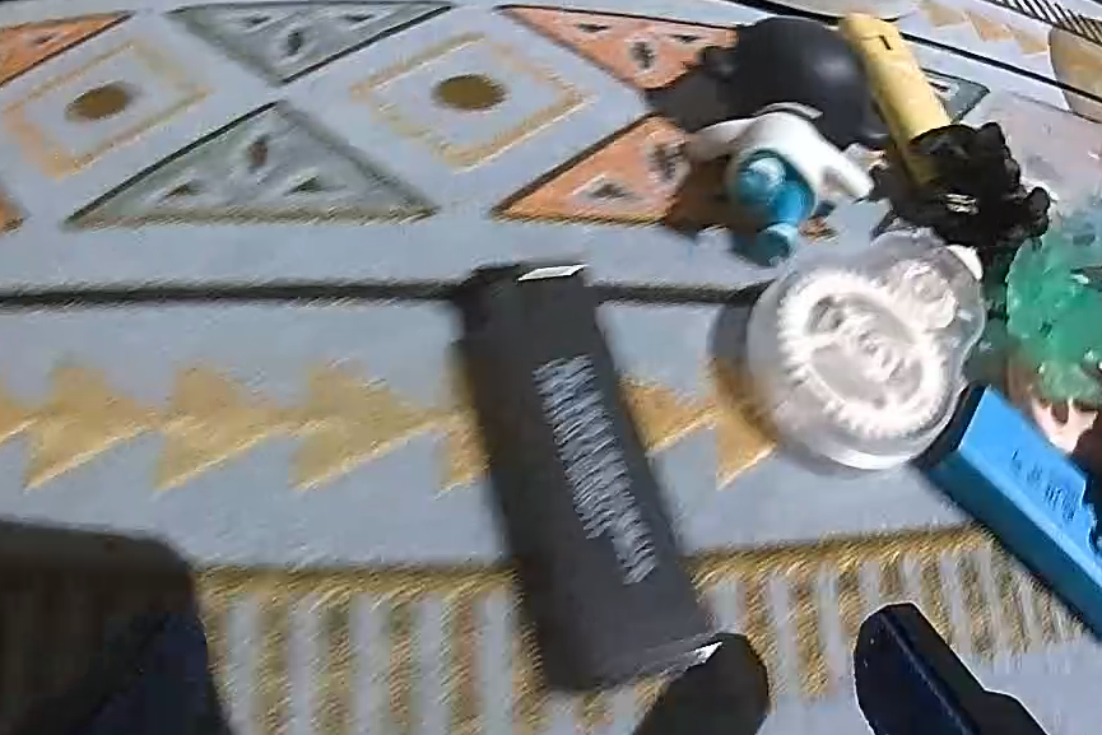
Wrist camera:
cluttered patterned mat pixel: column 23, row 349
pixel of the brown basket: Not in the image
